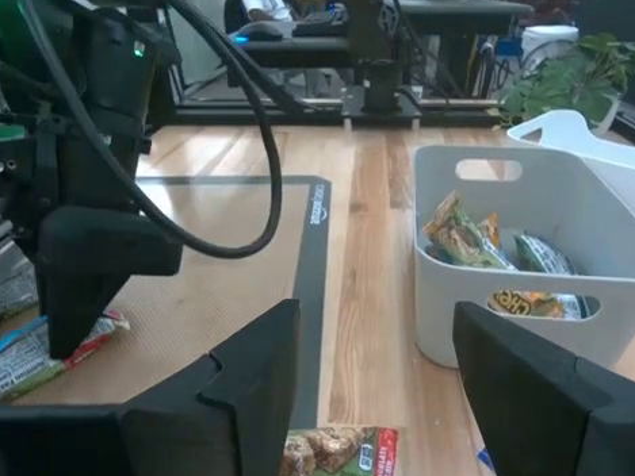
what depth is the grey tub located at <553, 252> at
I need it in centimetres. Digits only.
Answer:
34.0
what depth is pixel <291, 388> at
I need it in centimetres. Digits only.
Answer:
9.5
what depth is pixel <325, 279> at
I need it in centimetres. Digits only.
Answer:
36.4
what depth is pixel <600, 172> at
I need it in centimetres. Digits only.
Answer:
35.4
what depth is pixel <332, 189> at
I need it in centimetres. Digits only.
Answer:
51.0
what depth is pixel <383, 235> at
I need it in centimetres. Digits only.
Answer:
42.0
